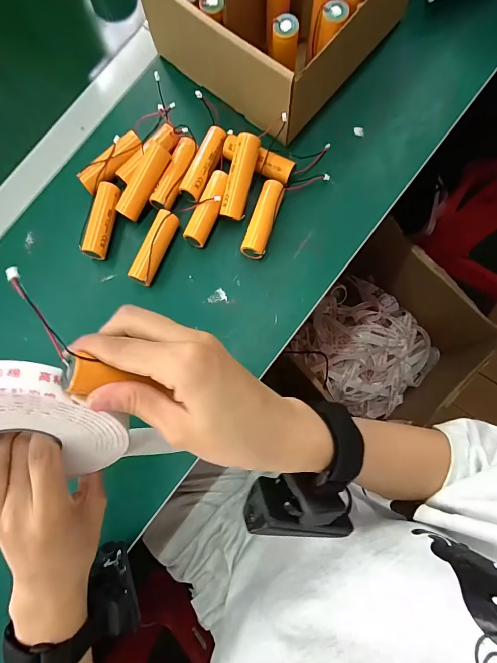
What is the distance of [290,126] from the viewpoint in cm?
33.9

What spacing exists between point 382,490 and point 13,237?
0.42 meters

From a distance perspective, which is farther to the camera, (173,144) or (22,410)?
(173,144)

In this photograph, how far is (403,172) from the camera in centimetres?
35.2

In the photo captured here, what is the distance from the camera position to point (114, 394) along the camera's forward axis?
16.8cm

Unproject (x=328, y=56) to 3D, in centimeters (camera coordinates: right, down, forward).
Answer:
(7.0, -24.4, 32.7)

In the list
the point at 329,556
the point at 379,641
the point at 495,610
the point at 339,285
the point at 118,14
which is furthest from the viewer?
the point at 339,285

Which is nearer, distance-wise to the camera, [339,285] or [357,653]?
[357,653]

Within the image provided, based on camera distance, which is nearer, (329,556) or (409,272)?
(329,556)

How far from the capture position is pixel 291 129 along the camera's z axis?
0.34m

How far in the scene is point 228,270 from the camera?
0.34 meters

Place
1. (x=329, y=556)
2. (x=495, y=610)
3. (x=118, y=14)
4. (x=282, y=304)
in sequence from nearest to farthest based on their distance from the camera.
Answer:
(x=495, y=610) → (x=329, y=556) → (x=282, y=304) → (x=118, y=14)

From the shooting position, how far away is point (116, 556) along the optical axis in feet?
0.84

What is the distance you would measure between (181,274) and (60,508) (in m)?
0.22

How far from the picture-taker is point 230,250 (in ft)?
1.11

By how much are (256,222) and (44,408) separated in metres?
0.24

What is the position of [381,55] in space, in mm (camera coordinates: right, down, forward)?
(139, -289, 387)

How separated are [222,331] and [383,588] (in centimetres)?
23.2

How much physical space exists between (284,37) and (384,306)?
68.7 centimetres

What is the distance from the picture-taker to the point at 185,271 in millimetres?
336

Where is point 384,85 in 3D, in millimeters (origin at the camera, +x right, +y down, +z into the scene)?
(141, -253, 377)

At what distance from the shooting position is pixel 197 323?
32.7 centimetres

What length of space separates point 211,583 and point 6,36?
31.98 inches
